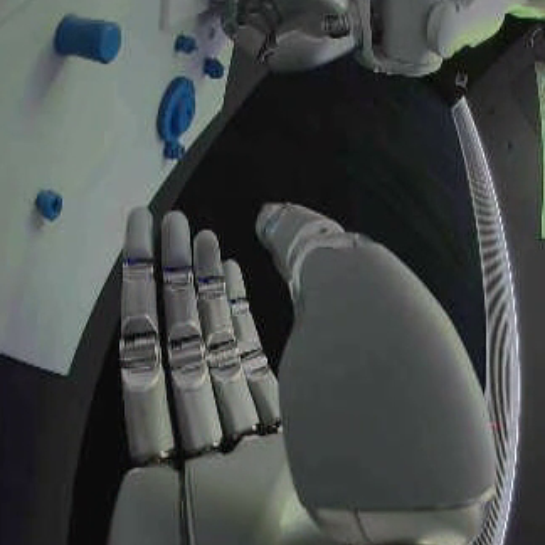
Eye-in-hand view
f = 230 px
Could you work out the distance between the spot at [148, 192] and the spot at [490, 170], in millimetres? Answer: 2458 mm.
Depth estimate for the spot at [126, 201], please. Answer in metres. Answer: 0.217 m.
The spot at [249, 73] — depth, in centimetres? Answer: 42.9 cm.
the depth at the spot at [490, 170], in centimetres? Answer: 137.5 cm.
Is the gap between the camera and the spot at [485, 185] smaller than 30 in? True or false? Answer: False.
